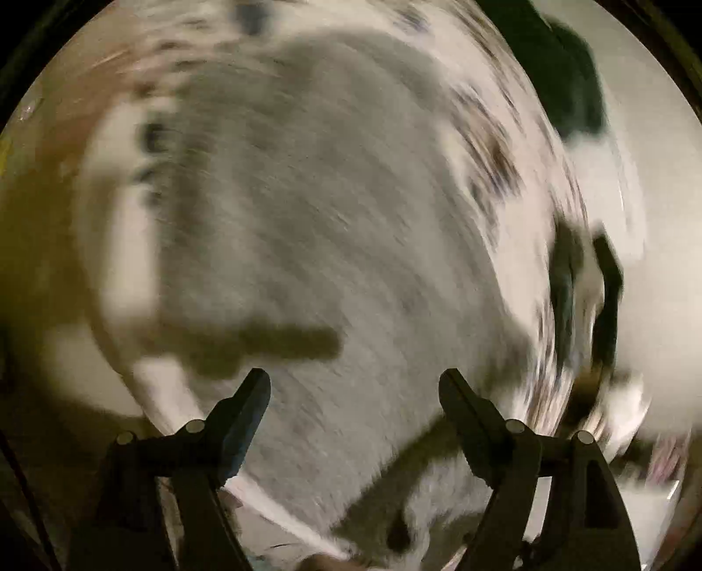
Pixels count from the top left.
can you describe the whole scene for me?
a large, fuzzy grey piece of fabric is spread over a light cover with a dark floral-looking pattern. two black gripper fingers reach in from the bottom, casting shadows on the cloth. along the right side there are some dark and white items that are too blurry to make out, next to a pale surface.
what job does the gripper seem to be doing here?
probably handling or folding the grey cloth
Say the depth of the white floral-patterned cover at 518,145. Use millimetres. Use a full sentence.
The white floral-patterned cover at 518,145 is at a depth of 400 mm.
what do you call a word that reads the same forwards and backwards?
a palindrome
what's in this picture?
a blurry view past two black gripper fingers of a fuzzy grey cloth lying on a pale patterned fabric, with some clutter off to the right.
